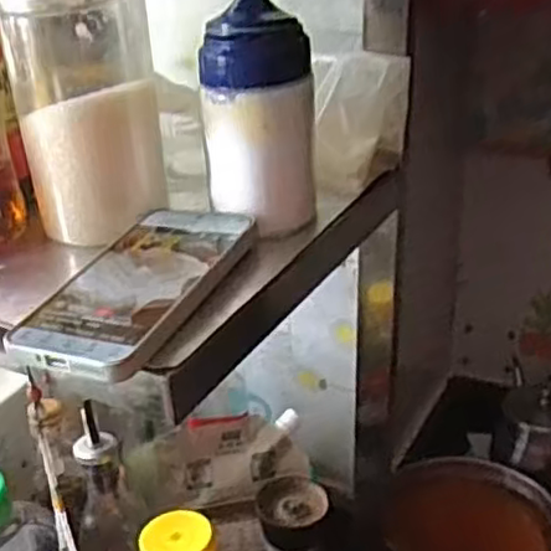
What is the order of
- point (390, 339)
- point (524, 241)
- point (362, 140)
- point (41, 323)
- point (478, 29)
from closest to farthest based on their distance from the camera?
1. point (41, 323)
2. point (362, 140)
3. point (390, 339)
4. point (478, 29)
5. point (524, 241)

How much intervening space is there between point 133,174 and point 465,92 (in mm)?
507

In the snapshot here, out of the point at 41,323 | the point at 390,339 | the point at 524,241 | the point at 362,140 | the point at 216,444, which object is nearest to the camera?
the point at 41,323

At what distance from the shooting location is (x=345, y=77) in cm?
53.1

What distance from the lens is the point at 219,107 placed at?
448 millimetres

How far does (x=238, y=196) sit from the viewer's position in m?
0.460

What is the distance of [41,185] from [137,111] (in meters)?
0.073

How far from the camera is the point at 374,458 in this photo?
0.688 metres

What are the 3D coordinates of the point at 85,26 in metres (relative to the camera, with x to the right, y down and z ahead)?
(-0.101, -0.130, 0.417)

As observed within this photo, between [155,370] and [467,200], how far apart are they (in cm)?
64.7

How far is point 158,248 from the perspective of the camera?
1.419 feet

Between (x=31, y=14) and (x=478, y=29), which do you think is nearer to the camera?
(x=31, y=14)

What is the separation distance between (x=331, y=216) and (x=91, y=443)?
0.245 m

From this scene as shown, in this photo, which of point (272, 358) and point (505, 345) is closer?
point (272, 358)

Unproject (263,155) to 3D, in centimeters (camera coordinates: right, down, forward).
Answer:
(-0.8, -6.6, 44.7)

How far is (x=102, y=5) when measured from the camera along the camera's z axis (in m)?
0.419

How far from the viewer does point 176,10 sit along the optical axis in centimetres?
70.0

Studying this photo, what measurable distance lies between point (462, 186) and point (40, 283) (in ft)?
1.959

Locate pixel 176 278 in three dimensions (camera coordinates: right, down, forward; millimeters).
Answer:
(-51, 2, 401)

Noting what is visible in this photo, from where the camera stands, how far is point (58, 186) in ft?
1.516

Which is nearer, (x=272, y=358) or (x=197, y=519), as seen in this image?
(x=197, y=519)

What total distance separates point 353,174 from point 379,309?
0.463 feet

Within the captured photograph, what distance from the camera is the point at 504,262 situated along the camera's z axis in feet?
3.100
